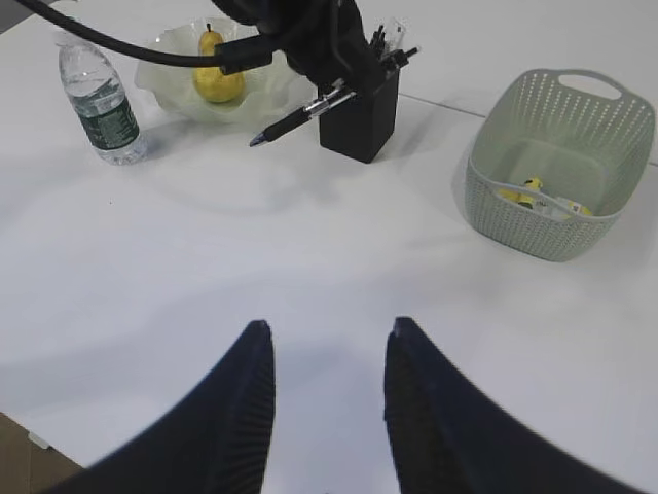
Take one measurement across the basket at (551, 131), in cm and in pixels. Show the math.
Real span ≈ 15.7 cm
Edges: (483, 124), (628, 197)
Span in pixels = √((628 − 483)² + (197 − 124)²) = 162 px
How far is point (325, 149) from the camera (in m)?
0.648
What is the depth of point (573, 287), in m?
0.507
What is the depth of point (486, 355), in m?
0.464
